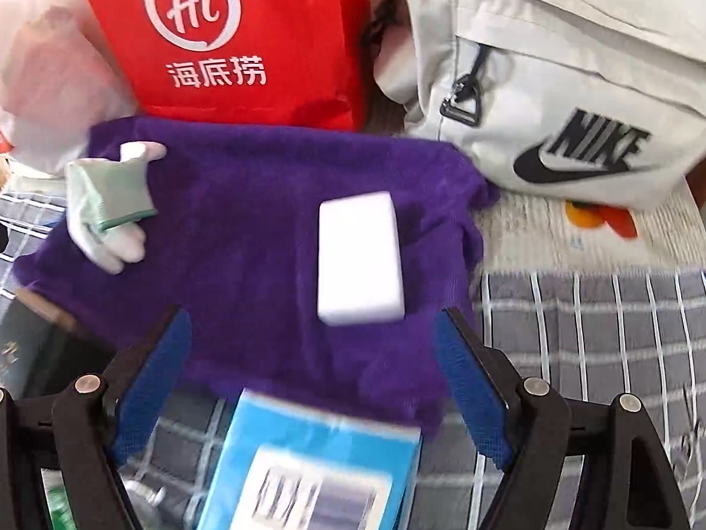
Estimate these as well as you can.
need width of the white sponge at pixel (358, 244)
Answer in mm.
Probably around 51 mm.
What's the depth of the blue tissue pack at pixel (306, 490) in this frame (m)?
It's 0.128 m away.
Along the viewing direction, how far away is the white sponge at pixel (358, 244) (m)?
0.227 m from the camera.
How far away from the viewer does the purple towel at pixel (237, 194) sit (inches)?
12.3 in or so.
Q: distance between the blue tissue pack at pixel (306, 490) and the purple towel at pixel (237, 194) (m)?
Somewhere around 0.239 m.
